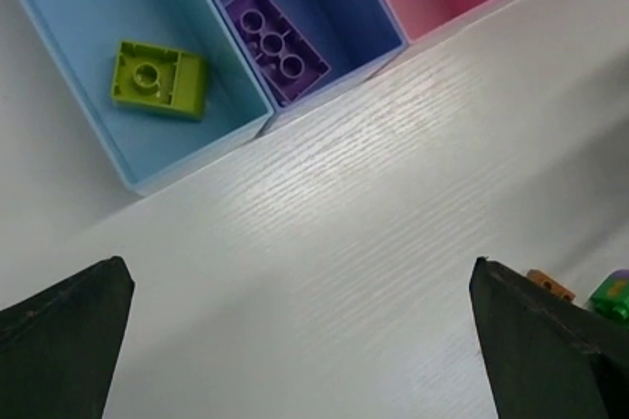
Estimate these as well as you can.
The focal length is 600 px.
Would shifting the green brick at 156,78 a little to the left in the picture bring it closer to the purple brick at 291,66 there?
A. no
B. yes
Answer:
A.
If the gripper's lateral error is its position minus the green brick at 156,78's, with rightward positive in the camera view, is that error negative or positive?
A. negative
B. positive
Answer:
B.
